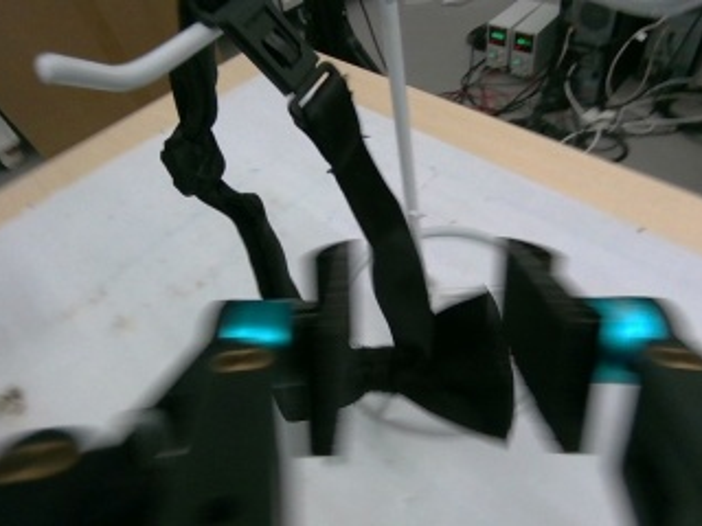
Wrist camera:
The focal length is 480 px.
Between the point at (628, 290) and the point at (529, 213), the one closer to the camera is the point at (628, 290).
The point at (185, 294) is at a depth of 32.7 centimetres.
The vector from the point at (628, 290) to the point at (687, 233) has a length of 8.3 centimetres.
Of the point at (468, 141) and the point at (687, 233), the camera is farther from the point at (468, 141).
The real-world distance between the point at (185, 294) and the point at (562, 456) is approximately 24.7 centimetres.
